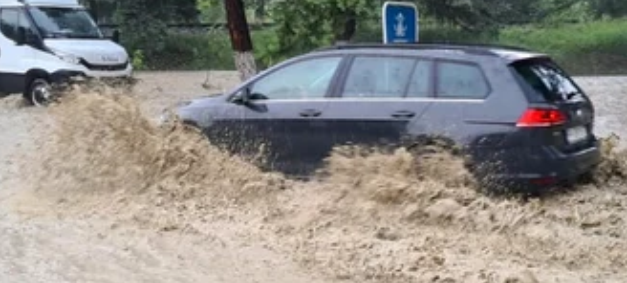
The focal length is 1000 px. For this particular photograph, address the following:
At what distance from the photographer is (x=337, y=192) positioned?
8665 mm

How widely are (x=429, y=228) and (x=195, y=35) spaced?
29716mm

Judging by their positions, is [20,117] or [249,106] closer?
[249,106]

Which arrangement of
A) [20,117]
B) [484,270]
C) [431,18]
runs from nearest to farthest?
1. [484,270]
2. [20,117]
3. [431,18]

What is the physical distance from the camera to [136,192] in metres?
9.47

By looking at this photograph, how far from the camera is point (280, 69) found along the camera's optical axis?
31.5ft

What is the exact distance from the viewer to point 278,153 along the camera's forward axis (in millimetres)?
9310

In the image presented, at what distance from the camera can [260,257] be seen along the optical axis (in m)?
7.32

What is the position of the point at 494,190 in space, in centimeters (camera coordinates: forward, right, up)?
(823, 151, -41)

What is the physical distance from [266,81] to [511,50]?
236 cm

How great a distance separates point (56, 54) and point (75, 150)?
33.9ft

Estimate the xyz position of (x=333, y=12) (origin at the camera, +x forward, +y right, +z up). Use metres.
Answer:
(16.05, 0.33, 2.07)

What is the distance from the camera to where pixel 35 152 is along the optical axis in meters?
12.3

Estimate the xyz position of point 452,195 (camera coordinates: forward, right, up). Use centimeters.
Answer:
(803, 113, -44)

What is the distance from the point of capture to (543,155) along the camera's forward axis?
26.6ft

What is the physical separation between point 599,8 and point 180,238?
919 inches

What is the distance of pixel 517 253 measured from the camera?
6.98 metres

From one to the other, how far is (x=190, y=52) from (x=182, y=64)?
2.16 ft

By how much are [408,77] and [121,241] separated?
287cm

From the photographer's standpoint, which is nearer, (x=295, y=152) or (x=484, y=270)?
(x=484, y=270)

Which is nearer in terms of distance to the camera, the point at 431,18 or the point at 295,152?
the point at 295,152

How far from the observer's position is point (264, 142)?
9384 mm

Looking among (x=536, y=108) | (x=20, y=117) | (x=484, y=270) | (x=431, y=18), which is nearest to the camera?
(x=484, y=270)
